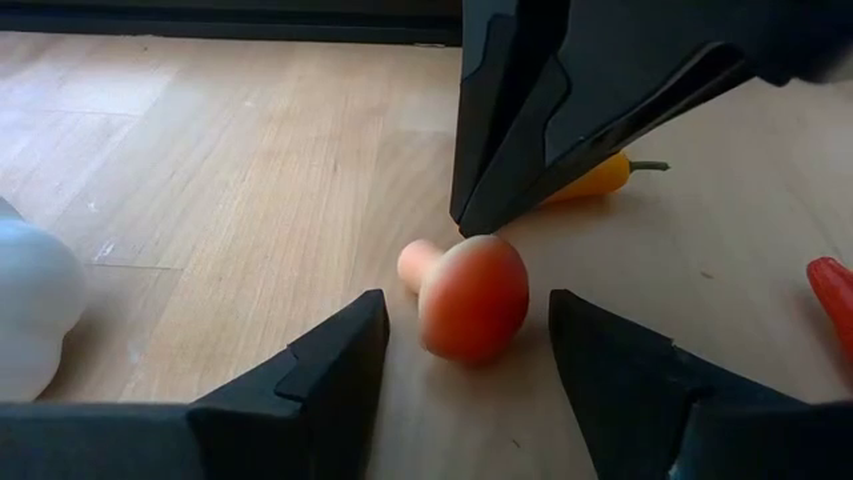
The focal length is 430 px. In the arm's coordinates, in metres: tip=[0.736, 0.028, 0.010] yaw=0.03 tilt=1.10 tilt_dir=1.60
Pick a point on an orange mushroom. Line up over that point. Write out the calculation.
Orange mushroom: pixel (469, 296)
Going straight down, the gripper lands at: (469, 319)
Error right in the picture ≈ -0.002 m
Error up in the picture ≈ -0.009 m, ignoring height (the point only appears above the landing spot because of the viewpoint)
Picture right, in the arm's axes = (cos(yaw), sin(yaw)) = (cos(0.03), sin(0.03)) = (1.000, 0.030)
Picture up, in the arm's axes = (-sin(yaw), cos(yaw)) = (-0.030, 1.000)
Move = error right × picture right + error up × picture up = -0.002 × (1.000, 0.030) + (-0.009) × (-0.030, 1.000) = (-0.002, -0.009) m
Goal = tip + move = (0.736, 0.028) + (-0.002, -0.009) = (0.734, 0.019) m
Distance to move = √((-0.002)² + (-0.009)²) = 0.009 m
Lined up before the move (within 0.02 m)? 0.009 < 0.02, so yes
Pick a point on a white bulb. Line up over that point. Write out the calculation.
White bulb: pixel (28, 310)
Going straight down, the gripper lands at: (469, 319)
Error right in the picture ≈ -0.093 m
Error up in the picture ≈ -0.010 m, ignoring height (the point only appears above the landing spot because of the viewpoint)
Picture right, in the arm's axes = (cos(yaw), sin(yaw)) = (cos(0.03), sin(0.03)) = (1.000, 0.030)
Picture up, in the arm's axes = (-sin(yaw), cos(yaw)) = (-0.030, 1.000)
Move = error right × picture right + error up × picture up = -0.093 × (1.000, 0.030) + (-0.010) × (-0.030, 1.000) = (-0.093, -0.013) m
Goal = tip + move = (0.736, 0.028) + (-0.093, -0.013) = (0.643, 0.015) m
Distance to move = √((-0.093)² + (-0.013)²) = 0.094 m
Lined up before the move (within 0.02 m)? 0.094 ≥ 0.02, so no
